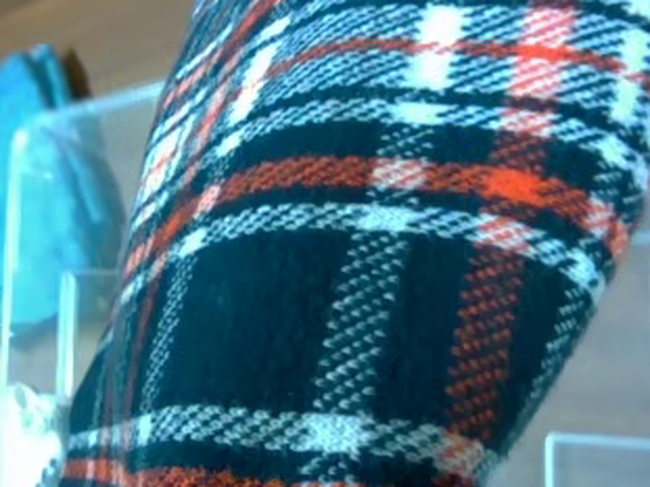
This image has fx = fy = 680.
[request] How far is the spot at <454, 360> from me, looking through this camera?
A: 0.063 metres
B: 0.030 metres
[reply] A
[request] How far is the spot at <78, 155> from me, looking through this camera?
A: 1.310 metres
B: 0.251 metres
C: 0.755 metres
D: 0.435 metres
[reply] D
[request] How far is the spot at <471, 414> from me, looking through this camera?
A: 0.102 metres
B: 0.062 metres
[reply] B
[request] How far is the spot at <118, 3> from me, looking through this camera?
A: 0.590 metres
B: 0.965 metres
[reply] A
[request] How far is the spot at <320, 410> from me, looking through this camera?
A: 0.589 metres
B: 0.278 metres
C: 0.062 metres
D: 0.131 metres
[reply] C
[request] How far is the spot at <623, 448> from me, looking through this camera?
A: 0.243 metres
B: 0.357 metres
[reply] B
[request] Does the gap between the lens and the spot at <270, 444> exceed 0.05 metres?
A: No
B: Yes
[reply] B
